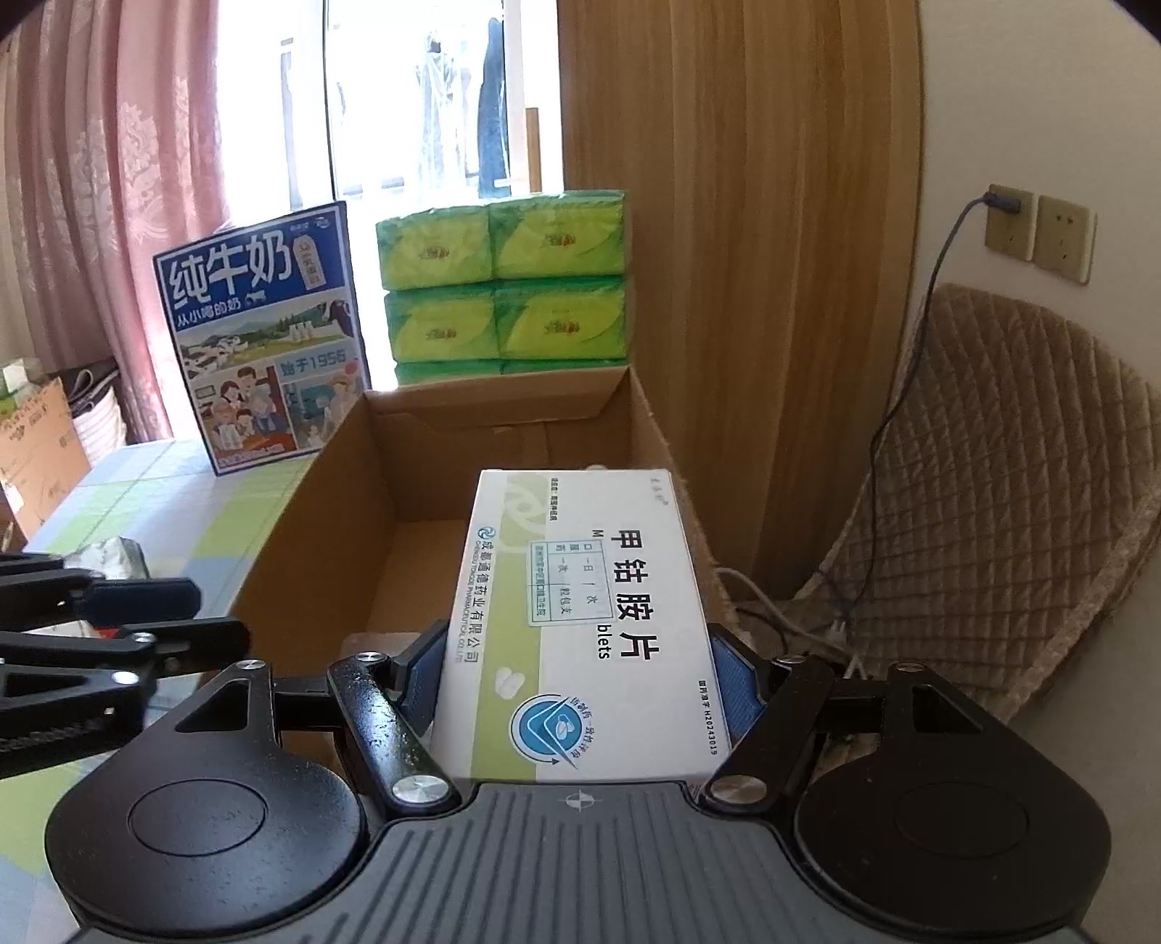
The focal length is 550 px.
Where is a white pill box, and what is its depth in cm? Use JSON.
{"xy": [581, 625], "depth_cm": 13.0}
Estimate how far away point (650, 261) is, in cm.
60.1
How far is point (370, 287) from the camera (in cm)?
54.3
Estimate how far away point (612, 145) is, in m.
0.517
